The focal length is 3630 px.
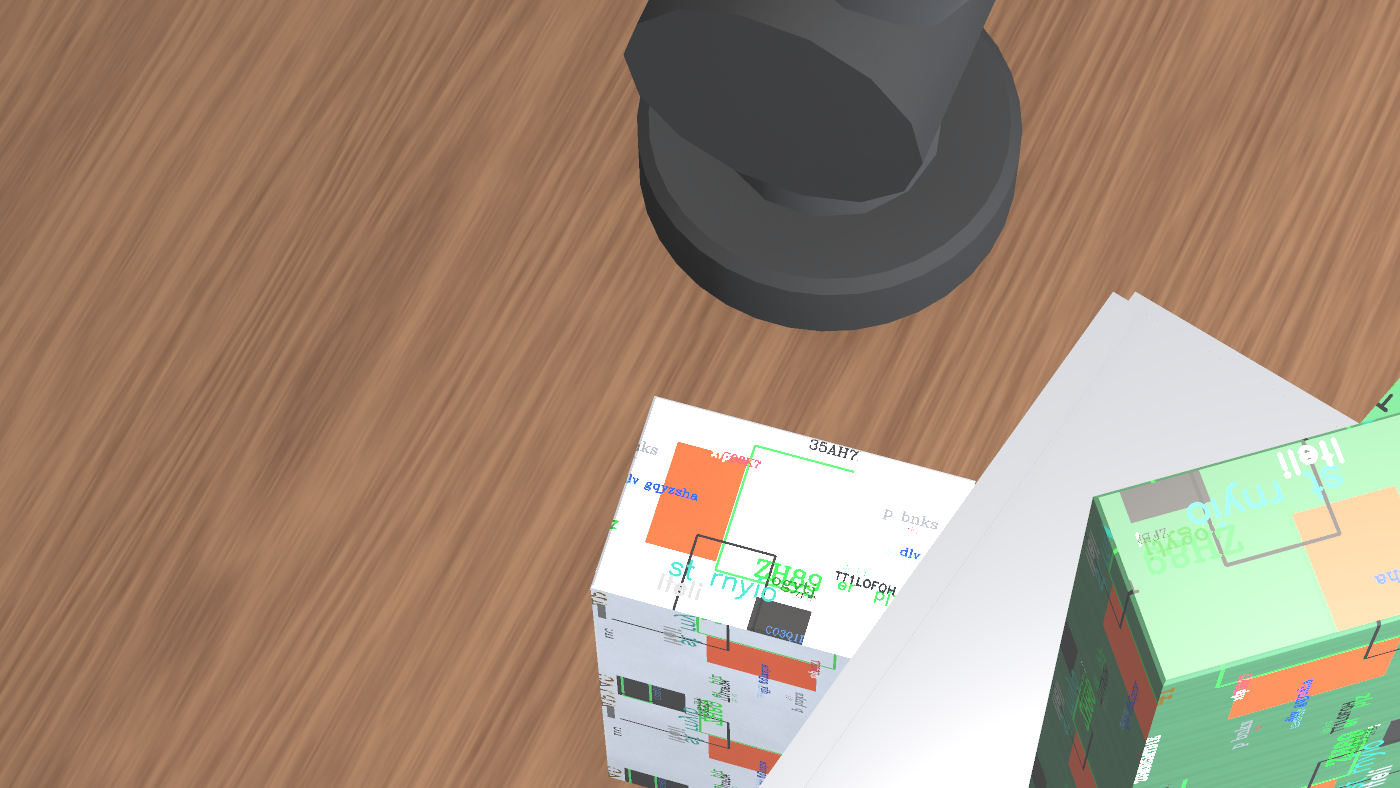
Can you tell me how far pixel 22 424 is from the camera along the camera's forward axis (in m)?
1.214

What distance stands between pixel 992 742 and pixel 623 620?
17.3cm

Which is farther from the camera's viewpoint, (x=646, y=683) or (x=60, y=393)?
(x=60, y=393)

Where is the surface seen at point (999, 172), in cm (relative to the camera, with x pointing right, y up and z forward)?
(10.0, 7.4, 121.1)

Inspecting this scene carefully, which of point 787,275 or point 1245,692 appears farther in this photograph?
point 787,275

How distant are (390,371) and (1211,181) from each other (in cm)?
28.9

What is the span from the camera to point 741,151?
1149 mm

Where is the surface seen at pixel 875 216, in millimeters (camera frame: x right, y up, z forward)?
(58, 59, 1205)

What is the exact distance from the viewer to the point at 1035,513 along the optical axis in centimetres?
91.0

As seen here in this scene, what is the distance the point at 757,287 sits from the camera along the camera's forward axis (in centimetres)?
120.3

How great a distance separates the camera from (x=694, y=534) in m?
1.019

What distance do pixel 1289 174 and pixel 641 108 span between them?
225mm

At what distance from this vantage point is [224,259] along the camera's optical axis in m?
1.240

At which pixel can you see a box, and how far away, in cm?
[744,588], 101.2 cm

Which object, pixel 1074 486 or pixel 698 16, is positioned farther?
pixel 698 16

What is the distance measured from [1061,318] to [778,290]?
10.1 cm

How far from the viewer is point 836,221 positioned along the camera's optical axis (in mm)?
1204

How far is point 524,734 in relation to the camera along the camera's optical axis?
1.166m
